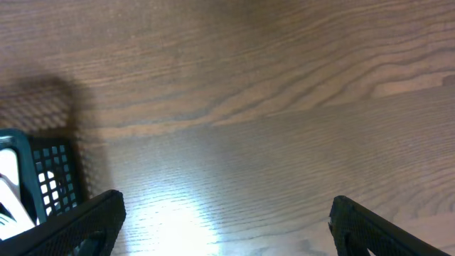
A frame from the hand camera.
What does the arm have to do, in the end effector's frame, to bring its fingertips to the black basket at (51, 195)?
19.0cm left, then 9.9cm down, then 12.2cm forward.
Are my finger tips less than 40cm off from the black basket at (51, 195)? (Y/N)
Y.
